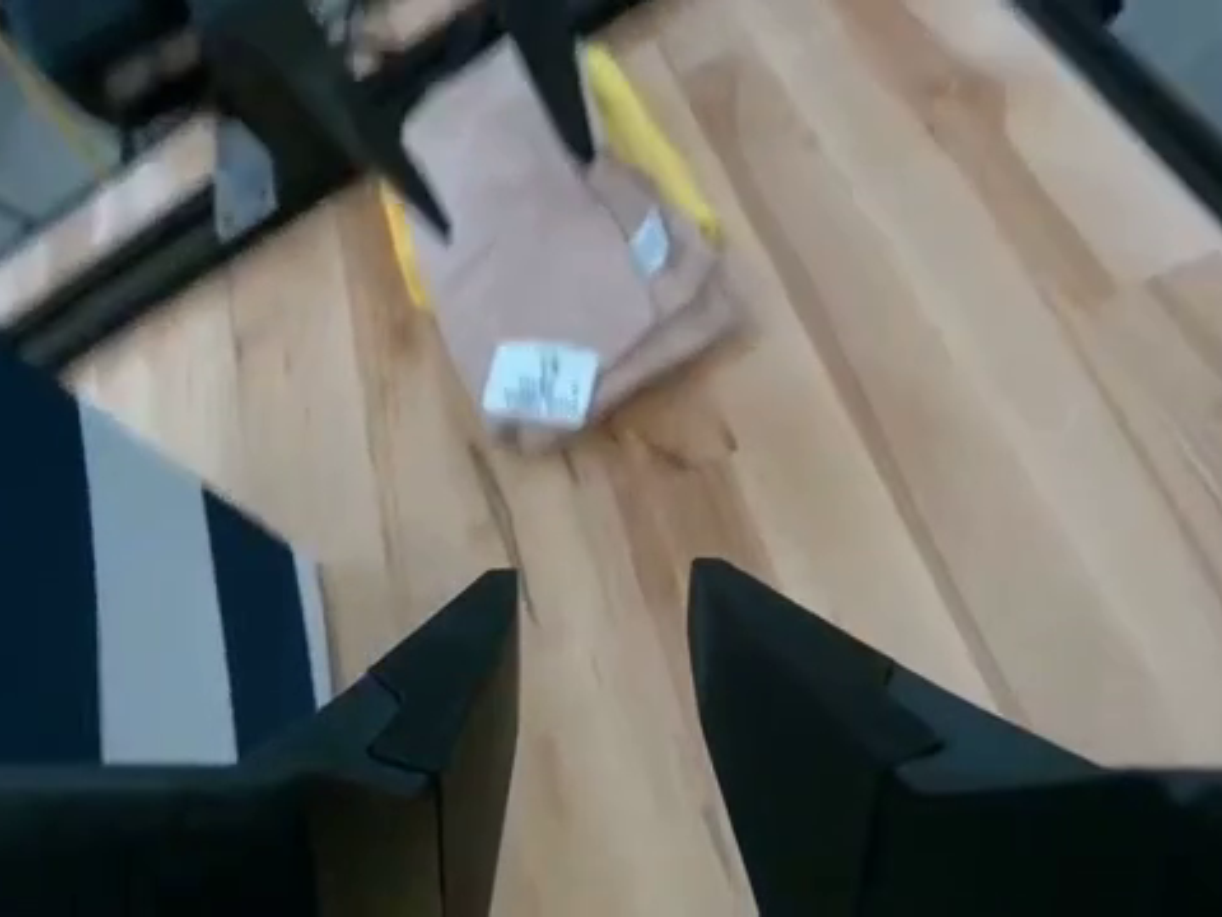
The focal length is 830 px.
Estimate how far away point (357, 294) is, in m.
0.498
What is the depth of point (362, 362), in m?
0.471
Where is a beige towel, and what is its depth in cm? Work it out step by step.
Location: (574, 266)
Opposite edges: (433, 307), (637, 173)
Size in pixels = sqrt((637 - 433)^2 + (307 - 173)^2) = 244 px
Physical size ≈ 11.9 cm
Distance = focal length * physical size / size in pixels = 830 * 11.9 / 244 = 40.5 cm
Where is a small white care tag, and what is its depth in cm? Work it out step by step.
Location: (540, 378)
Opposite edges: (534, 420), (547, 342)
Size in pixels = sqrt((547 - 534)^2 + (420 - 342)^2) = 79 px
Physical size ≈ 3.8 cm
Distance = focal length * physical size / size in pixels = 830 * 3.8 / 79 = 39.9 cm
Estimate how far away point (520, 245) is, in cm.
40.8
